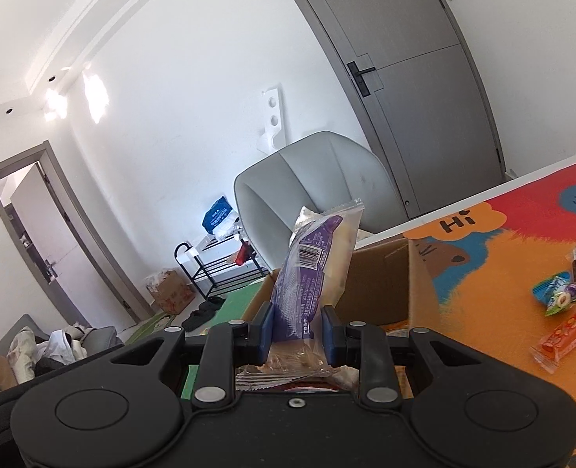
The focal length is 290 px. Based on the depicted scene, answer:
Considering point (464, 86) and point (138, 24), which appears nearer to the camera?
point (464, 86)

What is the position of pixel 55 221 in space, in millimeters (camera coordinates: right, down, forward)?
(-2237, -133, 2171)

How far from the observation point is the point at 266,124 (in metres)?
1.733

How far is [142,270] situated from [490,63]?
124.07 inches

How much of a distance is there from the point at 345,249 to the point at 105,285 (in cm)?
291.1

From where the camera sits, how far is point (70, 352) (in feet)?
3.551

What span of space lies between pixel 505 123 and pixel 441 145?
461 millimetres

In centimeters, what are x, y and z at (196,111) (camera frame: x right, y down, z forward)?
(-62.7, -83.1, 181.0)

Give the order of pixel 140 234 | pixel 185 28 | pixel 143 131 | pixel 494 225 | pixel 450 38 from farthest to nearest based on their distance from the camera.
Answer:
1. pixel 140 234
2. pixel 143 131
3. pixel 185 28
4. pixel 450 38
5. pixel 494 225

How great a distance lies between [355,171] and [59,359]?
1.593 m

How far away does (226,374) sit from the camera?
0.211 ft

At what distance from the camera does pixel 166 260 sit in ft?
8.075

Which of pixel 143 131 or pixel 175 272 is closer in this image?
pixel 143 131

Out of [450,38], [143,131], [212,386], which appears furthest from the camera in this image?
[143,131]

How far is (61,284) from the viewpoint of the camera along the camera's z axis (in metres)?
2.489

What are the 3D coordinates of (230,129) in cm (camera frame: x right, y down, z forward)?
(-38.2, -68.9, 183.0)

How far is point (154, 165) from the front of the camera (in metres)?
2.052

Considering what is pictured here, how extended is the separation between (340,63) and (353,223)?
1703 millimetres

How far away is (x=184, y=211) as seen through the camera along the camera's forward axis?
2.196m

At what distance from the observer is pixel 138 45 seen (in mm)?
1619

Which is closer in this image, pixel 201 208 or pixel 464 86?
pixel 464 86

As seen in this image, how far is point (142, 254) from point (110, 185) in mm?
699

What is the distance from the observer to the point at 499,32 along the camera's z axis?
0.853m
